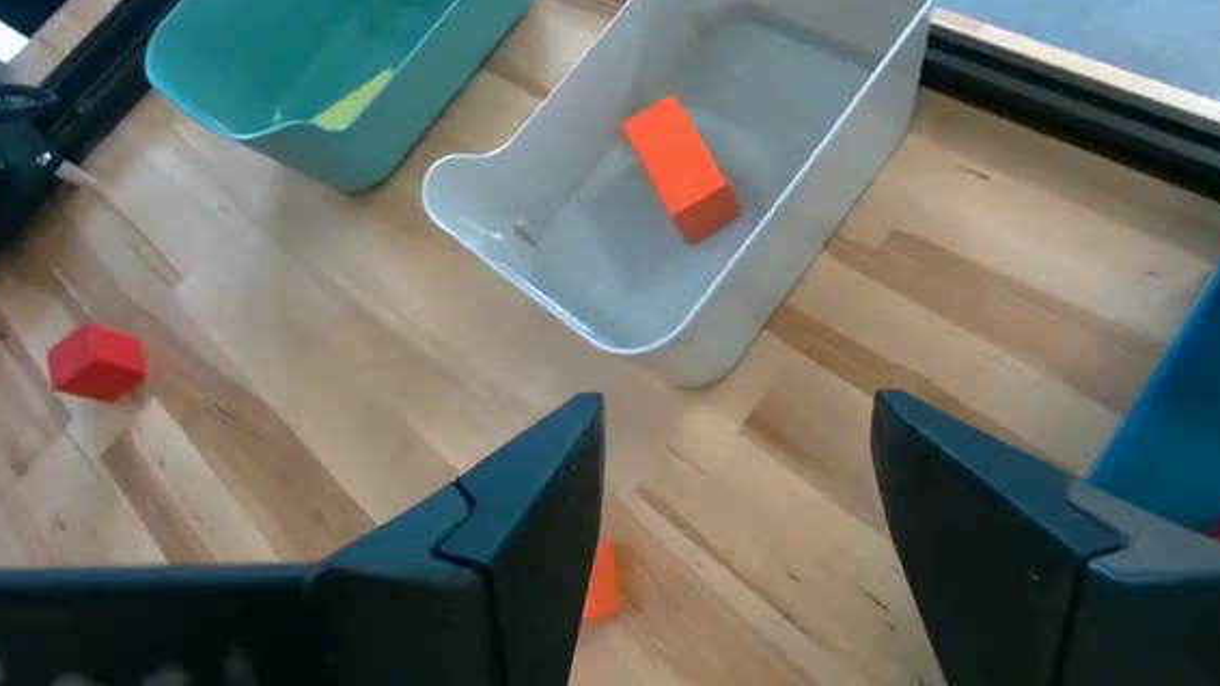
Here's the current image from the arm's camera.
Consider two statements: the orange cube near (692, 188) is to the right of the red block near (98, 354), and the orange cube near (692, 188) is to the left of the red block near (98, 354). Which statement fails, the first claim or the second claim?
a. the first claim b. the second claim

b

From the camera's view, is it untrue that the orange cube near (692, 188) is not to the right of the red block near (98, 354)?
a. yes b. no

a

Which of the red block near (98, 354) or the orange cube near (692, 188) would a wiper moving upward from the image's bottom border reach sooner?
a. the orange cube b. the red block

b

